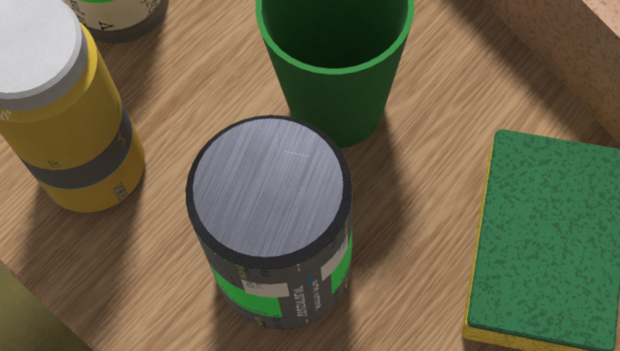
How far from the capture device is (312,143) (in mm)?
409

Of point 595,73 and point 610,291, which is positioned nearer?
point 610,291

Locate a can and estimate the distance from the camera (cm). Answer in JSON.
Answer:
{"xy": [274, 219], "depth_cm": 39.5}

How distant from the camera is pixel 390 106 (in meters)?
0.540

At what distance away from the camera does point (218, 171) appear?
40.6 centimetres

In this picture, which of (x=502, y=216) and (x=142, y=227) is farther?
(x=142, y=227)

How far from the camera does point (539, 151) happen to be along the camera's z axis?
1.611 ft

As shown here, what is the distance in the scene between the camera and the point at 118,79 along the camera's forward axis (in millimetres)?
554

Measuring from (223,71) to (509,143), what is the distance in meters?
0.177

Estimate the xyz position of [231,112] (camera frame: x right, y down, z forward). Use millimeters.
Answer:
(-46, -37, 542)

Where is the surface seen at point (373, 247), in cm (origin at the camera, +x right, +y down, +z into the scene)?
(3.5, 4.0, 50.5)

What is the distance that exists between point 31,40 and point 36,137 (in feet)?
0.152

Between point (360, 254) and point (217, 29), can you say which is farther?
point (217, 29)

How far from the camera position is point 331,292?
0.460 m

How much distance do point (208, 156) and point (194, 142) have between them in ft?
0.422

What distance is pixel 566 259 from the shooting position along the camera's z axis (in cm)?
46.6

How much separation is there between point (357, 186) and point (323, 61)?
0.078 meters

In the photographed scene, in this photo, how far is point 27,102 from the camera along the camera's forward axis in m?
0.402
